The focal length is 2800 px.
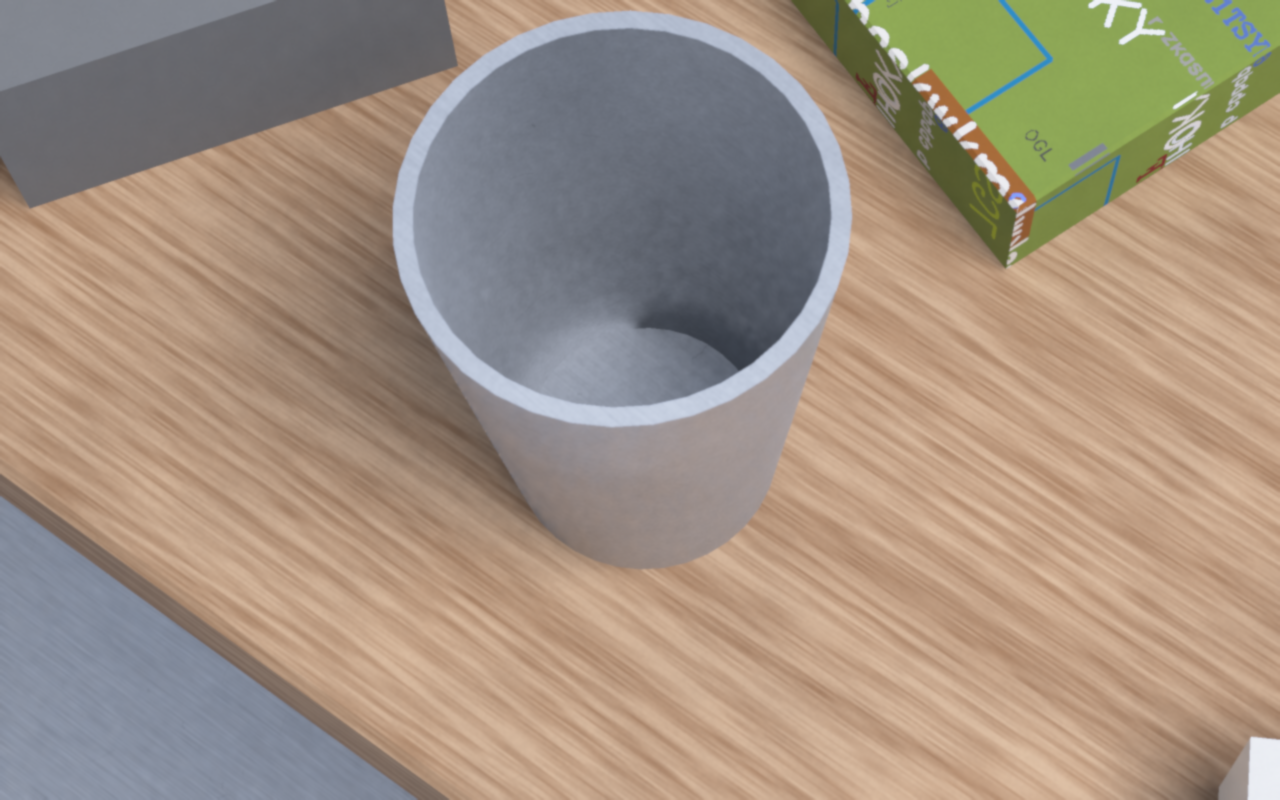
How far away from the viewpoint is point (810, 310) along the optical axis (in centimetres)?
40.8

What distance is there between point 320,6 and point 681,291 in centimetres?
8.2

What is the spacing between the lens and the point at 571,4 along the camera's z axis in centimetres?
53.8

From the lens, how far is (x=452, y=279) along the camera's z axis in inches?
17.40

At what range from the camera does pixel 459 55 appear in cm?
53.5

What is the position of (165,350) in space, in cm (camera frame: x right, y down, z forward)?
(-8.7, -0.9, 51.4)

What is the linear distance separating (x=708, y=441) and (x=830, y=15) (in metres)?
0.129

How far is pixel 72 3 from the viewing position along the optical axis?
49.3cm

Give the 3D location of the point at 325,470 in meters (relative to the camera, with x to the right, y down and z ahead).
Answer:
(-0.057, 0.013, 0.504)

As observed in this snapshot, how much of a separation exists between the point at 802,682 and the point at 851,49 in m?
0.120

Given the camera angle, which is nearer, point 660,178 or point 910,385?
point 660,178

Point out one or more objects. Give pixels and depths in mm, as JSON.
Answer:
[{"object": "cup", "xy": [627, 271], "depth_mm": 490}]

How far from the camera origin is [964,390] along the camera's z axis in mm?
505

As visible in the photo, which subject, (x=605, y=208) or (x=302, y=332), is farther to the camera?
(x=302, y=332)

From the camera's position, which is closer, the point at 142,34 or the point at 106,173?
the point at 142,34

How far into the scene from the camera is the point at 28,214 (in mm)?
526

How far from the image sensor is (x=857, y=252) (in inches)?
20.33

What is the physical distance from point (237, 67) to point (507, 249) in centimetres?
7.6
